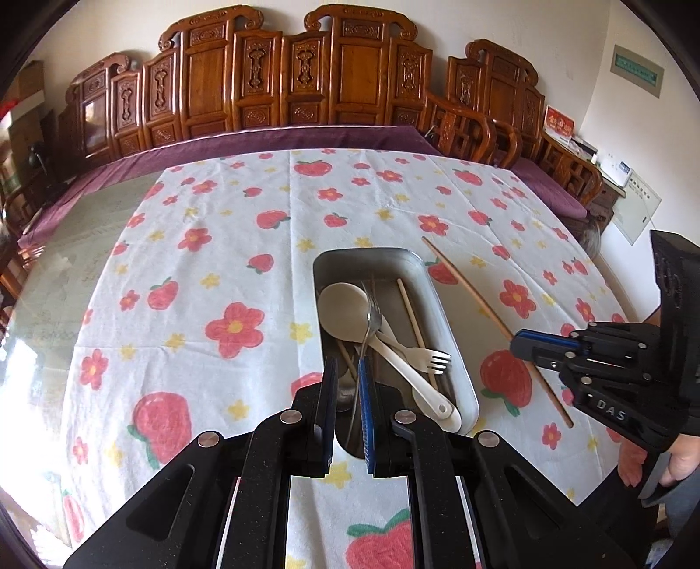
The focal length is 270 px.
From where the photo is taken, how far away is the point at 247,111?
37.07 inches

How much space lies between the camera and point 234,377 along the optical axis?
0.245 metres

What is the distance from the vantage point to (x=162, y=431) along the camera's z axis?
19.6 cm

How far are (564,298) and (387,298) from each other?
334 millimetres

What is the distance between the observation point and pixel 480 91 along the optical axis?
98.1 cm

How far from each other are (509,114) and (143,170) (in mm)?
1833

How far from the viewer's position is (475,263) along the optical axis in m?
0.382

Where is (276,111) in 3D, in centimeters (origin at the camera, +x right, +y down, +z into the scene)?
(-33.0, -83.9, 97.1)

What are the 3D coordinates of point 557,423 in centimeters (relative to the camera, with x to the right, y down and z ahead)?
(25.7, 15.6, 23.1)

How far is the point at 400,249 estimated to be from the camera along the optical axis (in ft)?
0.977

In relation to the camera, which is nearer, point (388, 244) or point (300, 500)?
point (300, 500)

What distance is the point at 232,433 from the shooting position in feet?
0.691

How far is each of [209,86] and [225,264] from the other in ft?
3.711

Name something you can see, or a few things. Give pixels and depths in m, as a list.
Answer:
- white fork [420, 357]: 0.262 m
- steel fork [372, 324]: 0.265 m
- pale spoon [344, 311]: 0.269 m

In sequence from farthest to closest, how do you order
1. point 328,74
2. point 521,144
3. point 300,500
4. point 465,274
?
1. point 328,74
2. point 521,144
3. point 465,274
4. point 300,500

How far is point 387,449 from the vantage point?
7.1 centimetres

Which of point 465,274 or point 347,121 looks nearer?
point 465,274

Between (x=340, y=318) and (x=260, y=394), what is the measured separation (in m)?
0.109
